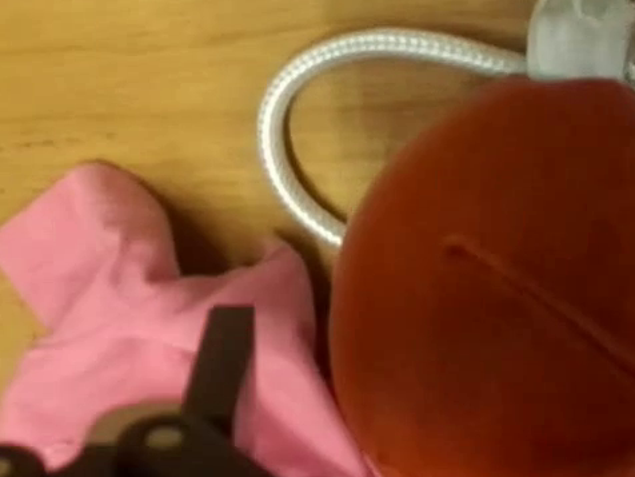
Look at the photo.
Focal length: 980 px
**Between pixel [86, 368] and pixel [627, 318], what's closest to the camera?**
Pixel [627, 318].

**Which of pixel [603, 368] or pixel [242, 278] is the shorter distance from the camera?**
Pixel [603, 368].

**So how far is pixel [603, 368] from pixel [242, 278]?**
About 9.6 centimetres.

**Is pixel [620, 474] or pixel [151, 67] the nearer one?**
Pixel [620, 474].

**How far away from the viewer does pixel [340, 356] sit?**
About 17.4 centimetres.

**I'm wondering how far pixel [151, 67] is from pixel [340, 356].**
About 9.3 centimetres.

